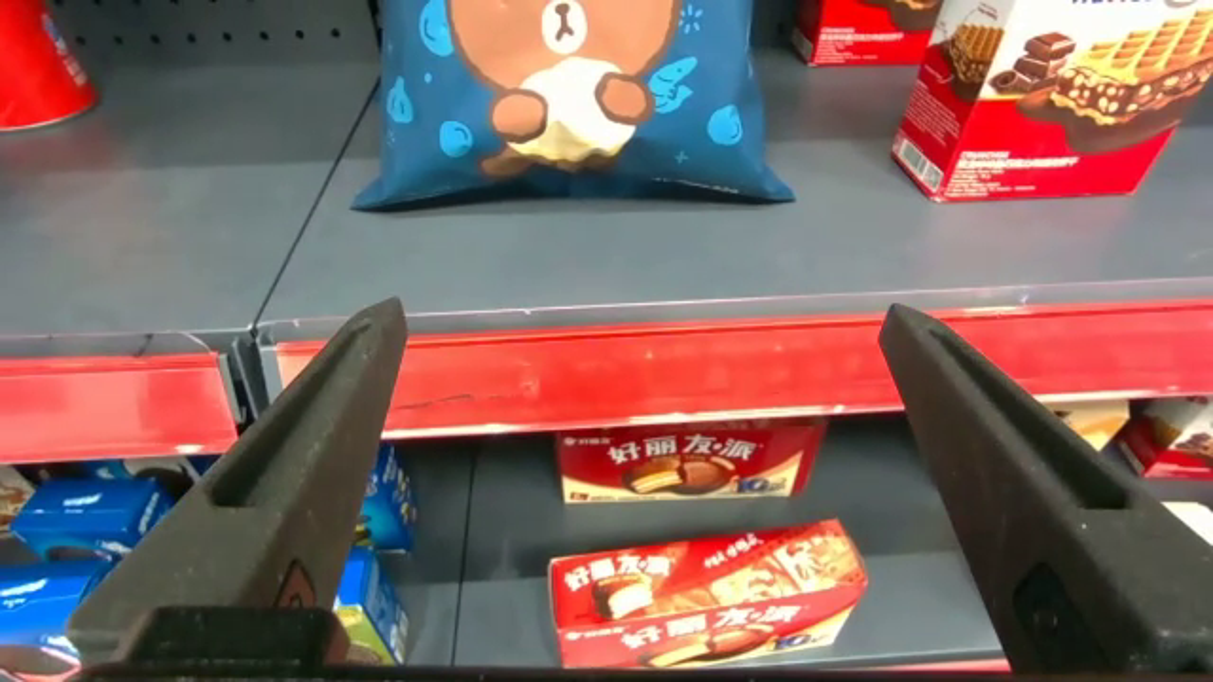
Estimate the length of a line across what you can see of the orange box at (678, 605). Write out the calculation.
Real size ≈ 24.8 cm
Endpoints: (556, 622), (866, 579)
Size in the image = √((866 − 556)² + (622 − 579)²) = 313 px
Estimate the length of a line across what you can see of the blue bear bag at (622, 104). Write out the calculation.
Real size ≈ 17.4 cm
Endpoints: (380, 104), (760, 104)
Size in the image = 760 − 380 = 380 px
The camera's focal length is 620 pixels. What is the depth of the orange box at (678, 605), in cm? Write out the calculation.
Depth = focal length × real size ÷ size in the image = 620 × 24.8 ÷ 313 = 49.1 cm
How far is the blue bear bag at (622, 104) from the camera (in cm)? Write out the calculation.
Depth = focal length × real size ÷ size in the image = 620 × 17.4 ÷ 380 = 28.4 cm
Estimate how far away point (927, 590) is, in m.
0.613
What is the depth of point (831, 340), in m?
0.247
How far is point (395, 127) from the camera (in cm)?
28.1
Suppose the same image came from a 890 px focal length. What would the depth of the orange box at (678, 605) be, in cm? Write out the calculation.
Depth = focal length × real size ÷ size in the image = 890 × 24.8 ÷ 313 = 70.5 cm
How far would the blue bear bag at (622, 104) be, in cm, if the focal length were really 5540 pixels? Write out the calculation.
Depth = focal length × real size ÷ size in the image = 5540 × 17.4 ÷ 380 = 253.7 cm
